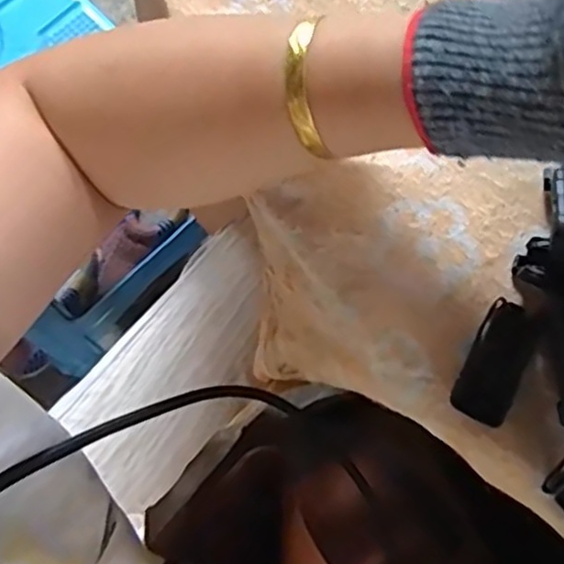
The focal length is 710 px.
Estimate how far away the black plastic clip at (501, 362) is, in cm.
27.3
